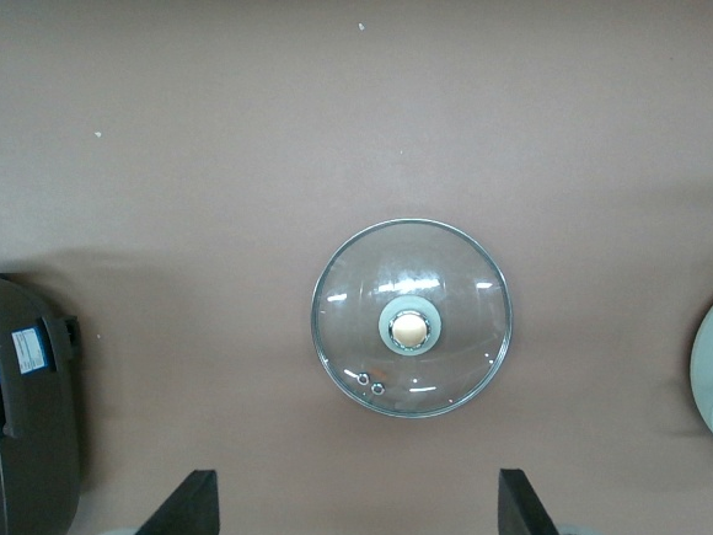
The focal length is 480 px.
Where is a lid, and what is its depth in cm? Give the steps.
Position in the image: (411, 316)
Endpoints: (311, 317), (510, 317)
Size in the image = 510 - 311 = 199 px
Physical size ≈ 23.9 cm
Distance = focal length * physical size / size in the image = 480 * 23.9 / 199 = 57.6 cm
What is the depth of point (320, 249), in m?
0.572
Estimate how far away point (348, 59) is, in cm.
53.5
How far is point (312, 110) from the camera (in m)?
0.546
